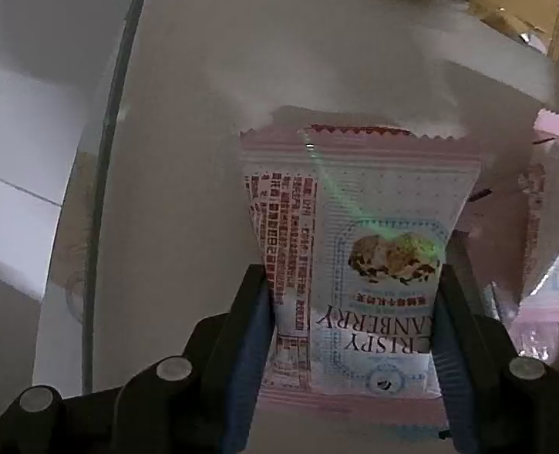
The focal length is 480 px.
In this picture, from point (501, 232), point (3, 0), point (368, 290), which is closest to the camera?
point (368, 290)

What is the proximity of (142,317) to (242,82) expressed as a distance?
10.5 centimetres

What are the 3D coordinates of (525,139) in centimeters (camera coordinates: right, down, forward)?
(9.9, -3.3, 17.1)

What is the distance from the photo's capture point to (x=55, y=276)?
7.88 inches

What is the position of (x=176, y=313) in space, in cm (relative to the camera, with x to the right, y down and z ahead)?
(-4.3, 3.6, 19.1)

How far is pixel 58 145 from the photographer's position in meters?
0.787

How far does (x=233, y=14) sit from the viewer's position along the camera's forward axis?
180 mm

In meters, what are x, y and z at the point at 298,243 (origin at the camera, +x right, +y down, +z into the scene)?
(0.004, 0.004, 0.107)

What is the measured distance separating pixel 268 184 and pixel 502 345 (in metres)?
0.062

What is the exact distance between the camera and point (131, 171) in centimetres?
18.2

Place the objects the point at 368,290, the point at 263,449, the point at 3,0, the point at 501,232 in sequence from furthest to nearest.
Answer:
the point at 3,0, the point at 263,449, the point at 501,232, the point at 368,290

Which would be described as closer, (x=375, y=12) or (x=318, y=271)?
(x=318, y=271)

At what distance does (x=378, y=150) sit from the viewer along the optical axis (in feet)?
0.330

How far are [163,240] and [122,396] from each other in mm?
116

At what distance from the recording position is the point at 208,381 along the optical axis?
0.263ft

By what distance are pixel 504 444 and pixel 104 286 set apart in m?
0.156

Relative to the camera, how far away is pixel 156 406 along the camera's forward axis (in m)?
0.075

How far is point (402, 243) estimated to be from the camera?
10.0 centimetres

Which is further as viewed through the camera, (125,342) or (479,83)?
(125,342)

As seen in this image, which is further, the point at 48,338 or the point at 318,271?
the point at 48,338

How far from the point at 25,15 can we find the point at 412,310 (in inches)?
37.92

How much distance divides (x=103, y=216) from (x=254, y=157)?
7.9 cm

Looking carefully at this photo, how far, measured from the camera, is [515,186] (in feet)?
0.553
